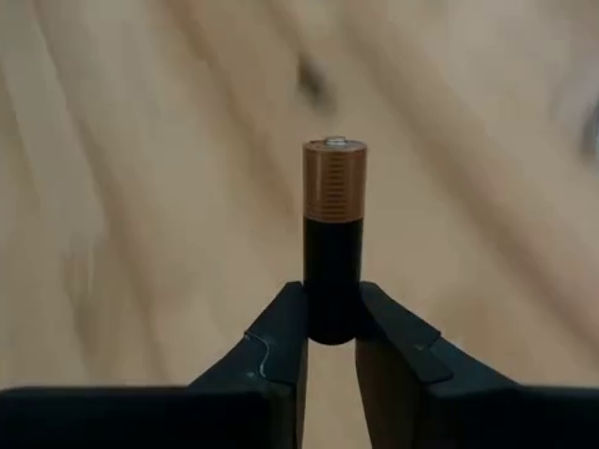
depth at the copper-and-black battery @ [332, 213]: 3.6 inches.
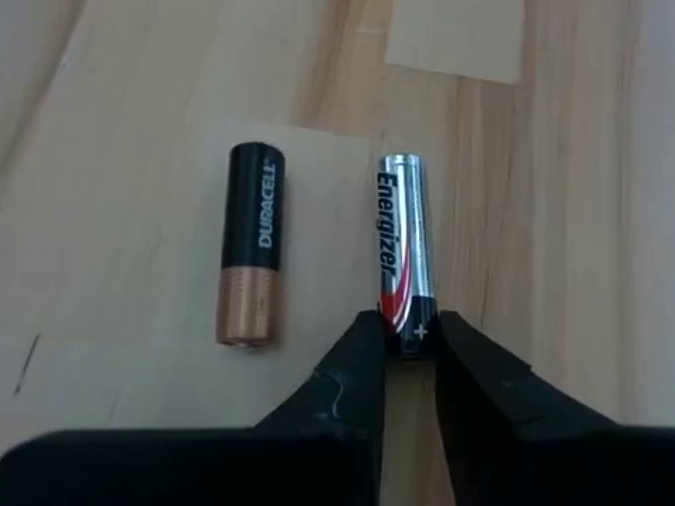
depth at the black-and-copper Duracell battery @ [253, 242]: 4.2 inches.
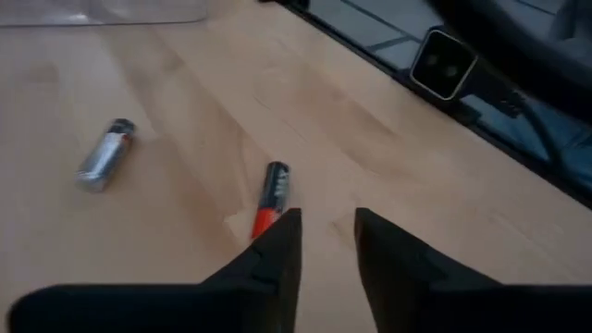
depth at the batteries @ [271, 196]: 6.3 inches.
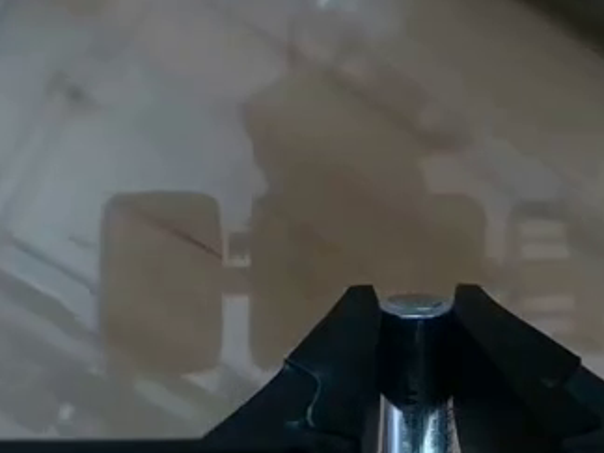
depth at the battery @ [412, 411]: 3.6 inches.
